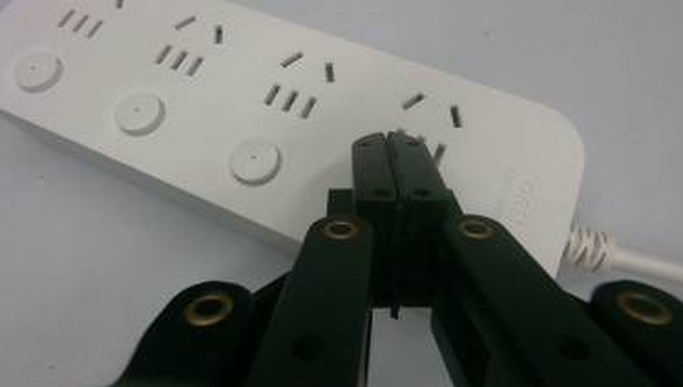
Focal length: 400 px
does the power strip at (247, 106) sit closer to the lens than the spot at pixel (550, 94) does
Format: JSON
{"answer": true}
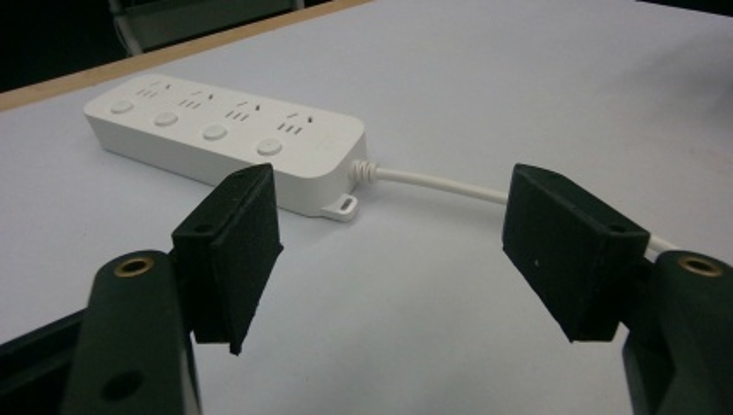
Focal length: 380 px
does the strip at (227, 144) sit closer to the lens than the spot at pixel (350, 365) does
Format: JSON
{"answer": false}
